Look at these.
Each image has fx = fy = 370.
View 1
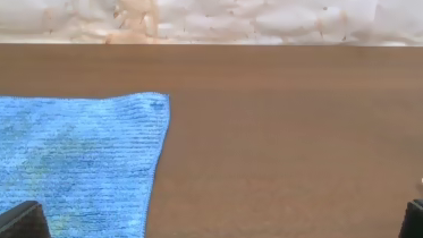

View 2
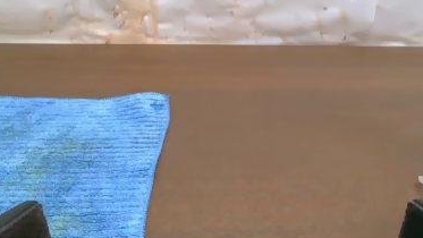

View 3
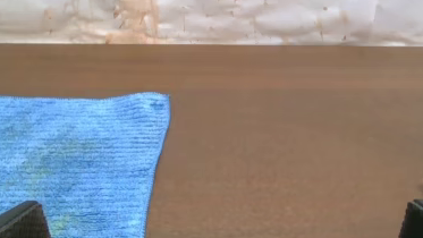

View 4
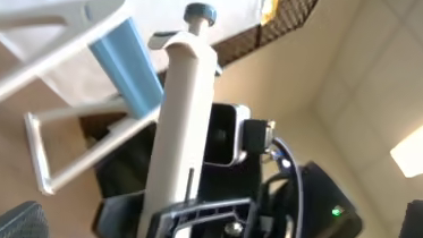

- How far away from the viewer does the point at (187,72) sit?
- Depth: 19.5 centimeters.
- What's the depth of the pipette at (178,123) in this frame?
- The depth is 19.0 centimeters.
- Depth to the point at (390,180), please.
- Depth: 333.7 centimeters.
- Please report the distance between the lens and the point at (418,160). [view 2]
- 37.6 centimeters, roughly.
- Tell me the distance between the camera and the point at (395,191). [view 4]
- Close to 337.1 centimeters.
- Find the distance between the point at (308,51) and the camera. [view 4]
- Its depth is about 251.1 centimeters.
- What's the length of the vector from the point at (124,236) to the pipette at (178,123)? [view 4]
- Roughly 5.9 centimeters in a straight line.
